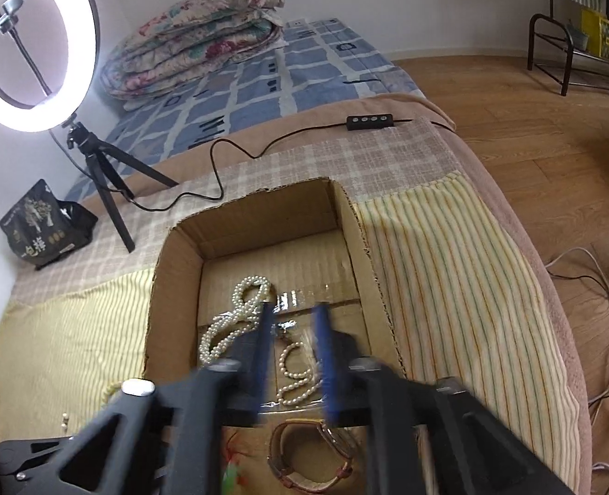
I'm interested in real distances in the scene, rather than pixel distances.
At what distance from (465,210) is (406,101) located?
10.43 inches

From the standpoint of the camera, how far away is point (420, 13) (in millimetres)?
1025

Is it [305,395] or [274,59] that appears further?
[274,59]

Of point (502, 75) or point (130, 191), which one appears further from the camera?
point (502, 75)

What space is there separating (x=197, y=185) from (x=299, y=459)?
1.234 feet

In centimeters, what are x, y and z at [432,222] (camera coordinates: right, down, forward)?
(12.3, -2.3, 25.2)

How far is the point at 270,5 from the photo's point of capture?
2.250ft

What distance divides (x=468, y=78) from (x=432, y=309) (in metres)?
1.371

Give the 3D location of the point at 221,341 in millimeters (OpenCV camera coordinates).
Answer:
(-72, 83, 234)

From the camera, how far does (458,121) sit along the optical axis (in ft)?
2.791

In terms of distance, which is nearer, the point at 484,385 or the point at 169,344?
the point at 484,385

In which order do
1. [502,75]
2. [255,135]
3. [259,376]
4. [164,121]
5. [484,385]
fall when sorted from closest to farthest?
[259,376], [484,385], [255,135], [164,121], [502,75]

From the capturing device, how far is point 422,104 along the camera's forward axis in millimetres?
397

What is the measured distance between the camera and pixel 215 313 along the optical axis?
255 mm

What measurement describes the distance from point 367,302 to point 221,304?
138mm

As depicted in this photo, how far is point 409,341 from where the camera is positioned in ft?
0.661

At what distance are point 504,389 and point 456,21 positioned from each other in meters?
1.757

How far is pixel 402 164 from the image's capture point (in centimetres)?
31.4

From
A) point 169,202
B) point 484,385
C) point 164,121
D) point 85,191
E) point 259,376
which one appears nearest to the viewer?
point 259,376

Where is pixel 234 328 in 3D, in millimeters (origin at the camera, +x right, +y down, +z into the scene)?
(-61, 72, 237)

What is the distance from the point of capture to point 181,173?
1.434ft

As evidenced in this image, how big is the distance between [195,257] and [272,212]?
3.85 inches

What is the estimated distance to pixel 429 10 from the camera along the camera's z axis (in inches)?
39.45
